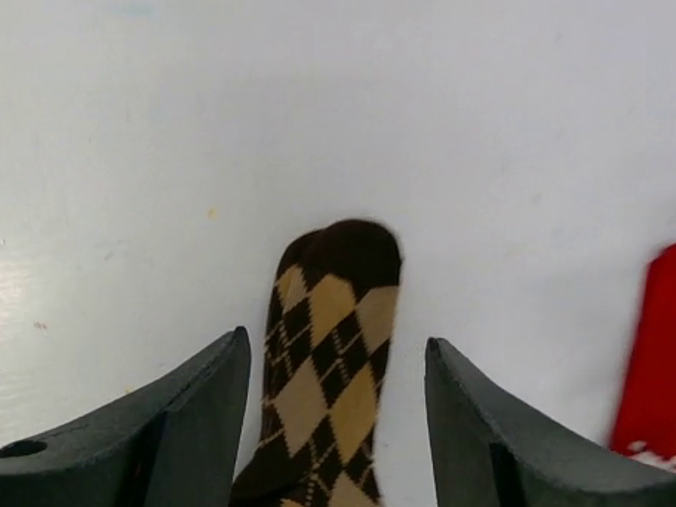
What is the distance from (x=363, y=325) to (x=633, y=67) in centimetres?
33.0

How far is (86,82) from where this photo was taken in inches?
12.64

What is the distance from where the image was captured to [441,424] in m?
0.12

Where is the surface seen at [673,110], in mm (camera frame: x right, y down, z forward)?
(291, -124, 494)

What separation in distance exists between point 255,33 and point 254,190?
3.81 inches

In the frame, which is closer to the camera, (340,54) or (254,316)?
(254,316)

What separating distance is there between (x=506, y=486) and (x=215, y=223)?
290 millimetres

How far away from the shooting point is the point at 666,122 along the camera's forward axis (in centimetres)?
48.9

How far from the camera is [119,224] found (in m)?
0.32

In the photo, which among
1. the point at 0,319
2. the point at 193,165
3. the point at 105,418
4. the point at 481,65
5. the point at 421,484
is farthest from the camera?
the point at 481,65

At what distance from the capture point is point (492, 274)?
1.338ft

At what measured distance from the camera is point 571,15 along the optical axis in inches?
18.04

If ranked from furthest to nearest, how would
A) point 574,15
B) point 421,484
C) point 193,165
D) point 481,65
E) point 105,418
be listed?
point 574,15, point 481,65, point 421,484, point 193,165, point 105,418

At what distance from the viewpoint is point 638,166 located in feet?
1.55

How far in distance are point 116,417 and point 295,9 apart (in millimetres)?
332

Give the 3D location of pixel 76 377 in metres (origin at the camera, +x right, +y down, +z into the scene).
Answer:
(-0.137, 0.065, 0.305)

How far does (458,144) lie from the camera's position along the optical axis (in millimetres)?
407

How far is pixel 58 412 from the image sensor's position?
0.30 metres

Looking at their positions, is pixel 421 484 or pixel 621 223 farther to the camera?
pixel 621 223

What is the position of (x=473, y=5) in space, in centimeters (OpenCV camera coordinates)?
(9.8, -17.9, 42.2)

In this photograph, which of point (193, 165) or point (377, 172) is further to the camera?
point (377, 172)

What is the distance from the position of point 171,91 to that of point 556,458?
0.32 metres

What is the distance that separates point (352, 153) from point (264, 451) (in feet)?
0.62
